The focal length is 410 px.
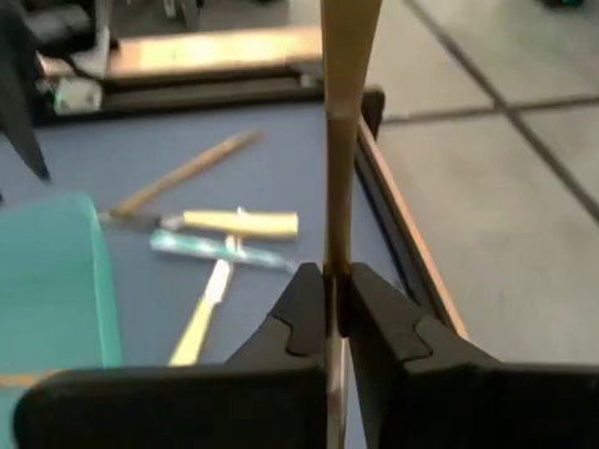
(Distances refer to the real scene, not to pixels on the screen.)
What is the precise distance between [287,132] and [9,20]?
332 millimetres

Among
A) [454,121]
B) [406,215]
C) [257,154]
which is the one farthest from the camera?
[454,121]

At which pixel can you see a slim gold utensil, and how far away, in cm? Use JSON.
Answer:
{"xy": [345, 125], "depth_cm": 8.8}

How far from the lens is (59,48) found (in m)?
0.266

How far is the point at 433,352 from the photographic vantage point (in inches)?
2.48

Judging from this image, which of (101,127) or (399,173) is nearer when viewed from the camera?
(101,127)

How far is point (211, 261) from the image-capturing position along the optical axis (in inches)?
14.84

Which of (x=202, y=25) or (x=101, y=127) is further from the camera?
(x=202, y=25)

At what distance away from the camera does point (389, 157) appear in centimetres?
173.1

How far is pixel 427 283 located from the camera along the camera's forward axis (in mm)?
351

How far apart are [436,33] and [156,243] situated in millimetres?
2624

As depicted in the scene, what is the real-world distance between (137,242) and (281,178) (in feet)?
0.538

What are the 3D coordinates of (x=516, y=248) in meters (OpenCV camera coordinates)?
(0.779, 0.088, 1.448)

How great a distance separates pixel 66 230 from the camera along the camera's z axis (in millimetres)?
360

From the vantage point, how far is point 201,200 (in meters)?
0.425

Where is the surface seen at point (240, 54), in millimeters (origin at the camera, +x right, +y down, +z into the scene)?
(-86, -247, 582)

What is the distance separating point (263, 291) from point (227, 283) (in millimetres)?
33

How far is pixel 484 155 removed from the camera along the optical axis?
1.768 metres
